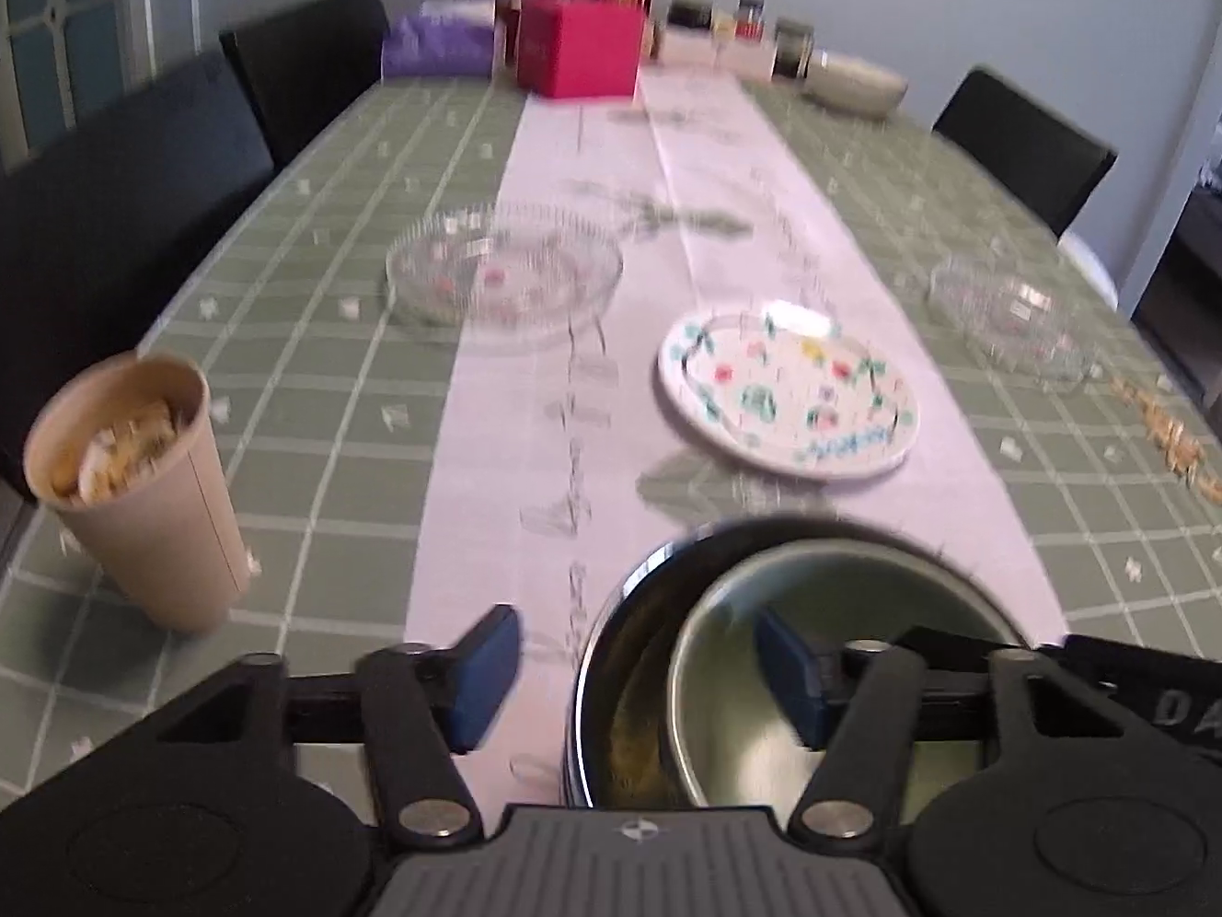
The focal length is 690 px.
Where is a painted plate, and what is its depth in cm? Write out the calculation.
Pixel: (785, 390)
Opposite edges: (662, 342), (915, 436)
Size in pixels = √((915 - 662)² + (436 - 342)²) = 270 px
Physical size ≈ 14.6 cm
Distance = focal length × physical size / size in pixels = 690 × 14.6 / 270 = 37.3 cm
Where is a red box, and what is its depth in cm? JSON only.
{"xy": [576, 45], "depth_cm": 68.0}
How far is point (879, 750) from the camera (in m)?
0.07
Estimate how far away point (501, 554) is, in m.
0.27
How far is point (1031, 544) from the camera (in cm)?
31.3
